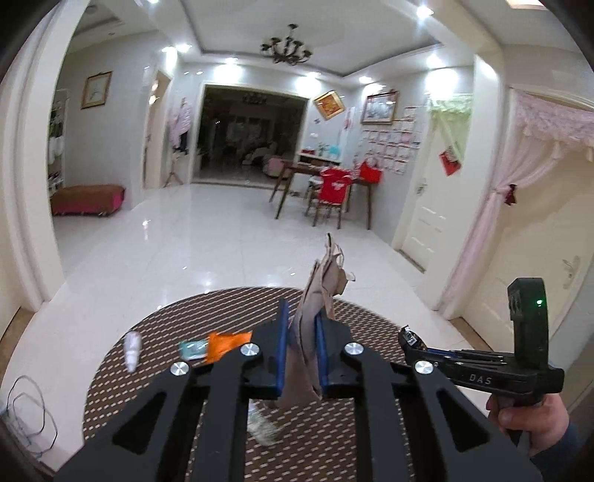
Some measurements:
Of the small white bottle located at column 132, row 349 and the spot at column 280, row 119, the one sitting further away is the spot at column 280, row 119.
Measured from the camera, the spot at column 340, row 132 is 4.55 metres away.
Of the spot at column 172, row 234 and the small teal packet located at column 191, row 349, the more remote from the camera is the spot at column 172, row 234.
